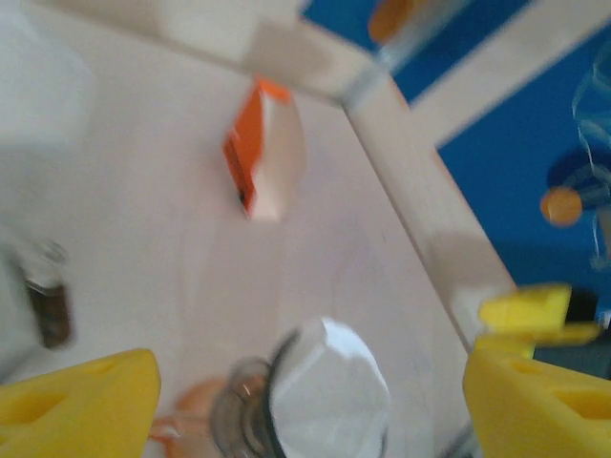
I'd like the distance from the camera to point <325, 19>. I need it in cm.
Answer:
71
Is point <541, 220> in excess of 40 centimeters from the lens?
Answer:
yep
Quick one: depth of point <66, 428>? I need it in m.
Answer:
0.06
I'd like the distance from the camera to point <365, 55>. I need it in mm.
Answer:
845
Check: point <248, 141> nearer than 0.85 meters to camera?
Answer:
yep
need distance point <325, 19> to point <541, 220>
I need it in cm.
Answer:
55
